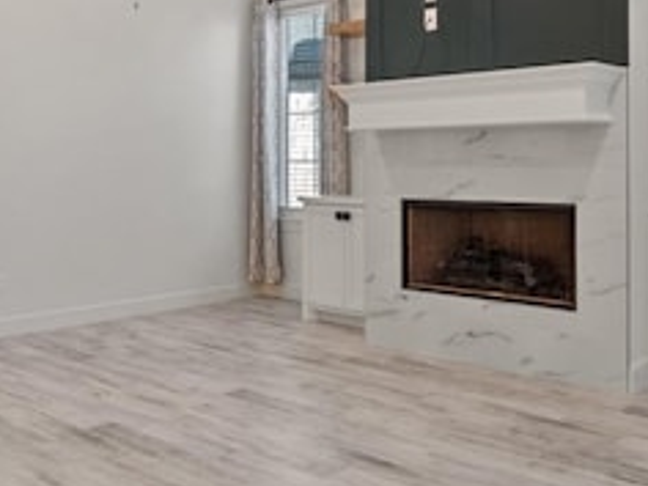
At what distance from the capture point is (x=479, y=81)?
439cm

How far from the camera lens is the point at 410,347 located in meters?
5.04

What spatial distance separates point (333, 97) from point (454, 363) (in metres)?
2.32

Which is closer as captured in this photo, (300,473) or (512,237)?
(300,473)

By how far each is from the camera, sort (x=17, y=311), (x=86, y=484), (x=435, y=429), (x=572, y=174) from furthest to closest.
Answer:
(x=17, y=311), (x=572, y=174), (x=435, y=429), (x=86, y=484)

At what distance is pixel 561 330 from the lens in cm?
444

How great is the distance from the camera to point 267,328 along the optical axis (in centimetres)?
571

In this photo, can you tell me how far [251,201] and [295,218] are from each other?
39 cm

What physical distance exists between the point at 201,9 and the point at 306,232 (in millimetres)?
2013

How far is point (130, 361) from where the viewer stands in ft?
15.6

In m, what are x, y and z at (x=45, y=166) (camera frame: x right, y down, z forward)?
(-1.89, -0.53, 5.51)

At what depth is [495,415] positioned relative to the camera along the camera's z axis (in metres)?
3.85

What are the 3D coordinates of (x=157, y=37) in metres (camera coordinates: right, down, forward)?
(-1.26, -1.56, 6.12)

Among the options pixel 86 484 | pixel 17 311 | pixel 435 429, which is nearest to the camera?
pixel 86 484

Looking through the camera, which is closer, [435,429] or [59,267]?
[435,429]

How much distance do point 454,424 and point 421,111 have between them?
1784 millimetres

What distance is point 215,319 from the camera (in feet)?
19.6

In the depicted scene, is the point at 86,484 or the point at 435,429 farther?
the point at 435,429

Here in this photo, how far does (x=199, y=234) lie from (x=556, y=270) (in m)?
2.94

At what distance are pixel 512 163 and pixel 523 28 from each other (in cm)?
72

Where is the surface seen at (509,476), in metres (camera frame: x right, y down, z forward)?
(0.66, 0.82, 3.14)

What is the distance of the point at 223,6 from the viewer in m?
6.59

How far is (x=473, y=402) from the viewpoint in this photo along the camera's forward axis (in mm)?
4059
